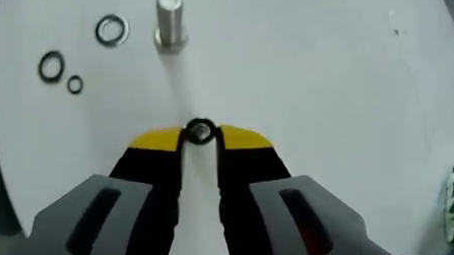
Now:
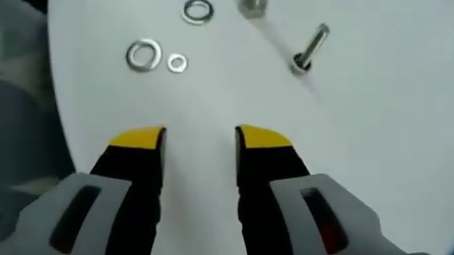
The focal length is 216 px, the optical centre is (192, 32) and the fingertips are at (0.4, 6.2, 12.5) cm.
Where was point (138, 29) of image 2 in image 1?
[56, 37]
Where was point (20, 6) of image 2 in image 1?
out of view
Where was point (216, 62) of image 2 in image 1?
[109, 94]
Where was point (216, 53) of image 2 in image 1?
[112, 84]
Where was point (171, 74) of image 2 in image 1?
[70, 94]
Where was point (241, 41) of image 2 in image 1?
[141, 77]
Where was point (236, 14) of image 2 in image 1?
[149, 44]
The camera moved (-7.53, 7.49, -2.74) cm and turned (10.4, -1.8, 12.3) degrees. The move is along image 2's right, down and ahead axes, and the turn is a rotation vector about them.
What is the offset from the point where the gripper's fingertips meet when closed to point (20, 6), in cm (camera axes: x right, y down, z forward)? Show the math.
Same point in image 1: out of view, so can't triangulate
Estimated depth ≈ 21.7 cm
Right of the camera ≈ -22.6 cm
Down from the camera ≈ -3.5 cm
Offset = (right, down, depth) − fingertips = (-22.6, -3.5, 21.7) − (0.4, 6.2, 12.5) = (-23.0, -9.7, 9.2) cm
Between the fingers? no
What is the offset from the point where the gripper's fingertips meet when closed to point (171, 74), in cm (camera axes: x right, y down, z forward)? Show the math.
Same point in image 1: (70, 94)
Lens distortion: too large to triangulate
Estimated depth ≈ 19.2 cm
Right of the camera = (x − centre x) × depth / focal length = (171 − 192) × 19.2 / 216 = -1.9 cm
Down from the camera = (y − centre y) × depth / focal length = (74 − 32) × 19.2 / 216 = 3.7 cm
Offset = (right, down, depth) − fingertips = (-1.9, 3.7, 19.2) − (0.4, 6.2, 12.5) = (-2.3, -2.5, 6.7) cm
Between the fingers? no
